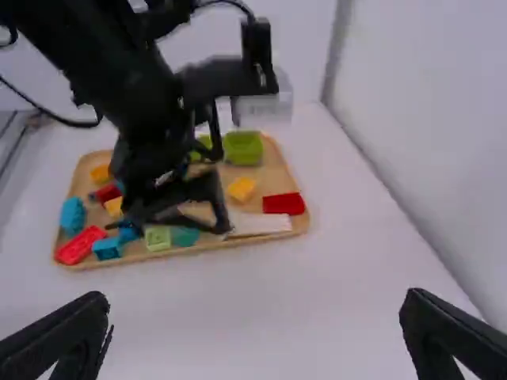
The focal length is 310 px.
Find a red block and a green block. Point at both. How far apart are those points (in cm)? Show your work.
Red block: pixel (283, 204), depth ≈ 49.9 cm
Green block: pixel (243, 148), depth ≈ 60.4 cm
Gap in the image plane ≈ 12.6 cm
Depth gap = 60.4 − 49.9 = 10.5 cm
Distance = √(gap in the image plane² + depth gap²) = √(12.6² + 10.5²) = 16.4 cm
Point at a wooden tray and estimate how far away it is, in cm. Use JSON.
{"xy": [176, 252], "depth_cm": 44.1}
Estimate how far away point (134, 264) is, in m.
0.44
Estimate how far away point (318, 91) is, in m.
0.78
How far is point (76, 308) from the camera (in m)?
0.08
